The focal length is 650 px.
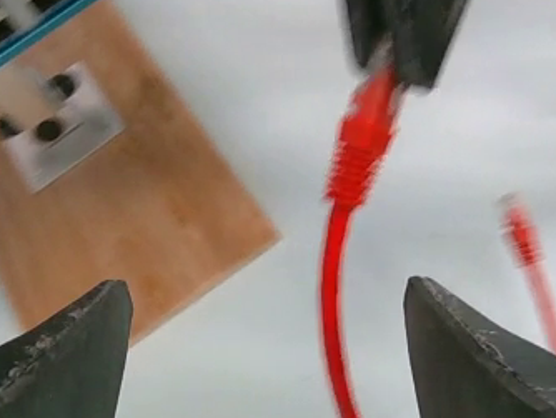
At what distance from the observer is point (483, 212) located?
0.50 m

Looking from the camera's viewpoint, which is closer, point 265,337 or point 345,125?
point 345,125

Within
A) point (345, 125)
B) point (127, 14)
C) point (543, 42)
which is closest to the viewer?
point (345, 125)

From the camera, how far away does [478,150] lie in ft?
1.70

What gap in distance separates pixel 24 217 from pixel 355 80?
0.31 meters

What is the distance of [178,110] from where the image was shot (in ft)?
1.89

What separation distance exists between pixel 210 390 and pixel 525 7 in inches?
16.25

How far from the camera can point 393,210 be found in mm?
511

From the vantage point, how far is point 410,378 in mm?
459

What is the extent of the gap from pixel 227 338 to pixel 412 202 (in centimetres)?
17.8

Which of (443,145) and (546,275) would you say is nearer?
(546,275)

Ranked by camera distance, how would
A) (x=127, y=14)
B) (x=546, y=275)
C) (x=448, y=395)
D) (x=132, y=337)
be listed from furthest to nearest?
(x=127, y=14) → (x=132, y=337) → (x=546, y=275) → (x=448, y=395)

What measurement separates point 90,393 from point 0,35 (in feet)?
0.72

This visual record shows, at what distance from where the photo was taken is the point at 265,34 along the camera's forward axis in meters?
0.60

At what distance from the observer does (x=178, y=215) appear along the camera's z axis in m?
0.53

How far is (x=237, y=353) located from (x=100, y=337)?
1.228 ft

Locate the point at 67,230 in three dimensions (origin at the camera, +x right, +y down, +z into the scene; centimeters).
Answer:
(-18.0, 1.9, 55.4)

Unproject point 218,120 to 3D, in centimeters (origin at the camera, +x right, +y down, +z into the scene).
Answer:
(-5.2, -7.7, 57.5)

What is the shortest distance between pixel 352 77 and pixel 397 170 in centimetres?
9.9

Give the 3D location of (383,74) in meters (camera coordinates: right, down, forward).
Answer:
(0.026, -0.033, 0.161)

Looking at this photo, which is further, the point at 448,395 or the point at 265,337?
the point at 265,337

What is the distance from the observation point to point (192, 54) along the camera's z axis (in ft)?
2.00

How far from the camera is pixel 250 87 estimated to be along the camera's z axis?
22.97 inches
